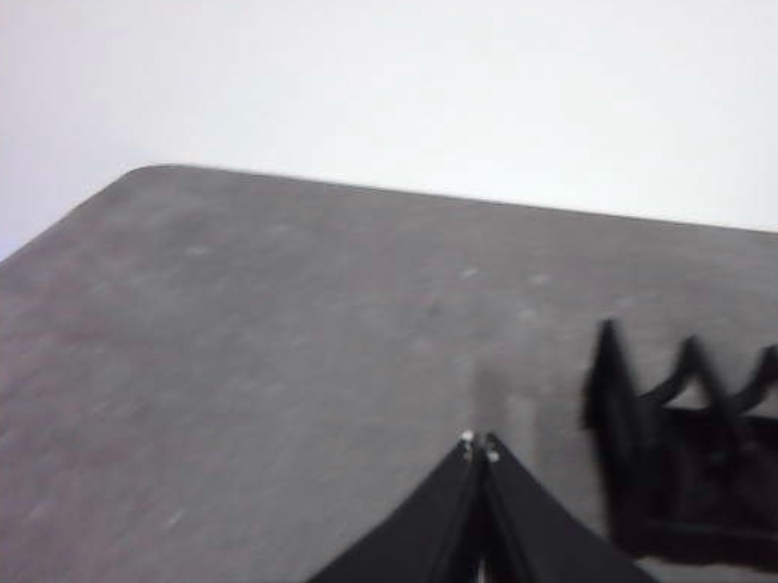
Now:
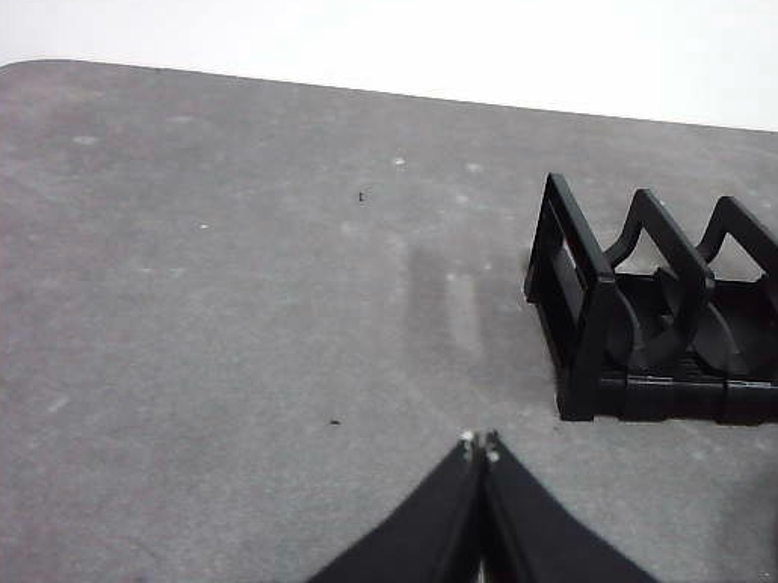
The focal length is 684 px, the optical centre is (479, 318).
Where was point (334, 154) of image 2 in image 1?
[413, 266]
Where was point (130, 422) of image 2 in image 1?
[231, 540]
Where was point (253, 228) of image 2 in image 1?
[339, 344]
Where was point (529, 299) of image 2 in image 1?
[585, 426]
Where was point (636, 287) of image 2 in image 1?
[687, 422]
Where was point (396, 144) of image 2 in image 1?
[469, 253]
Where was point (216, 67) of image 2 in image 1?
[312, 172]
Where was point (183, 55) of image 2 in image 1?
[284, 162]
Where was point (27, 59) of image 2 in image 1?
[149, 162]
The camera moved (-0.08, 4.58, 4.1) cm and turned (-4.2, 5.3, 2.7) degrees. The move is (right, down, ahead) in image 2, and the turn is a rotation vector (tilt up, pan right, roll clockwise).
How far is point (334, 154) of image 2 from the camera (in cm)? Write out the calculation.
Match in image 1: (413, 266)
Lens distortion: small
With the camera's turn undone = (413, 266) rotated by (4.2, -5.3, -2.7) degrees = (344, 219)
Parallax in y = 219 - 154 = 65 px
Pixels from centre = 219 - 318 = -99 px
Depth = (focal length * move down - pixels from centre * move ahead) / parallax = (684 * 4.58 - (-99) * 4.1) / 65 = (3132.72 - (-405.9)) / 65 = 3538.62 / 65 = 54.4 cm
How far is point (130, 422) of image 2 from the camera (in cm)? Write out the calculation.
Match in image 1: (231, 540)
Lens distortion: small
With the camera's turn undone = (231, 540) rotated by (4.2, -5.3, -2.7) degrees = (173, 506)
Parallax in y = 506 - 422 = 84 px
Pixels from centre = 506 - 318 = 188 px
Depth = (focal length * move down - pixels from centre * move ahead) / parallax = (684 * 4.58 - 188 * 4.1) / 84 = (3132.72 - 770.8) / 84 = 2361.92 / 84 = 28.1 cm
